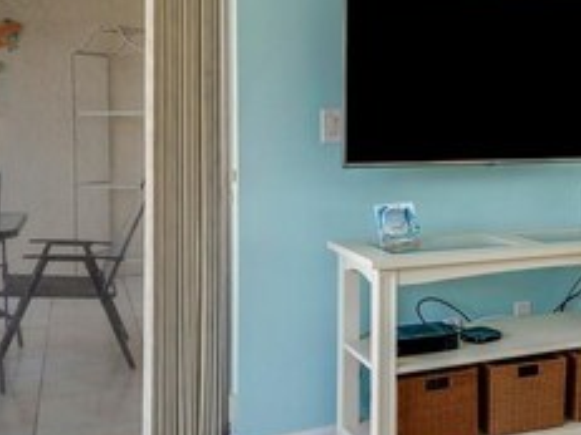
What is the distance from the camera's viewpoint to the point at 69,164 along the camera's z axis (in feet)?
9.10

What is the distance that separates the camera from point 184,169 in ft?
8.88

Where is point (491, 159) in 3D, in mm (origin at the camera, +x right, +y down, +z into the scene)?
(759, -217, 2795)

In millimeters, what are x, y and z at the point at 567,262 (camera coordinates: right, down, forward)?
(972, 162, 2581)

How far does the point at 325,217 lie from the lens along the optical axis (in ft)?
9.36

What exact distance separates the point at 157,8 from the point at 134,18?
12cm

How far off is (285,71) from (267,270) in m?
0.70

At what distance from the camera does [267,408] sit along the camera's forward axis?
2.87m

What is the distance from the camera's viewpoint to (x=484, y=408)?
2603mm

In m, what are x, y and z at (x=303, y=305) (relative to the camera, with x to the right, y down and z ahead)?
(0.07, 0.31, 2.86)

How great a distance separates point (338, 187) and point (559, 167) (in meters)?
0.95

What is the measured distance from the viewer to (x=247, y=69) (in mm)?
2724

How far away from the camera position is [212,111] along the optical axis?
8.91ft

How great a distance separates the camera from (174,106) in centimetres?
268

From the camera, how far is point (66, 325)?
292cm

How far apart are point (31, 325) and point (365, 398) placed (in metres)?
1.19

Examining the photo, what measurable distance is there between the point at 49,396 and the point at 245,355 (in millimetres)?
683

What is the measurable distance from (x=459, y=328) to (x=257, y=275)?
0.75m
